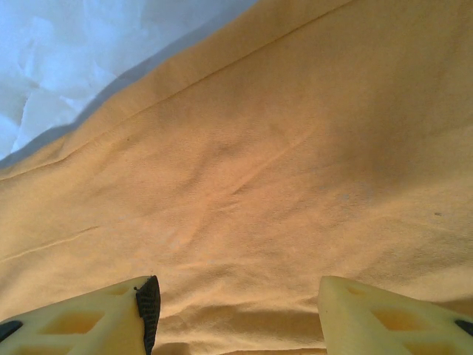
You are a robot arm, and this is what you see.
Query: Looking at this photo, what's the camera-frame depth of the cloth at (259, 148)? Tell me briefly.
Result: Roughly 0.123 metres from the viewpoint.
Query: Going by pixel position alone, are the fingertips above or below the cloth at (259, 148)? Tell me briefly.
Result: The fingertips appear below the cloth at (259, 148) in the picture.
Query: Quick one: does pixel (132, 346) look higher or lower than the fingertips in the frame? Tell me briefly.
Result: In the frame, pixel (132, 346) appears lower than the fingertips.
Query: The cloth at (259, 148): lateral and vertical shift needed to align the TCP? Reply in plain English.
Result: 0.009 metres right and 0.031 metres up to line up with the cloth at (259, 148).
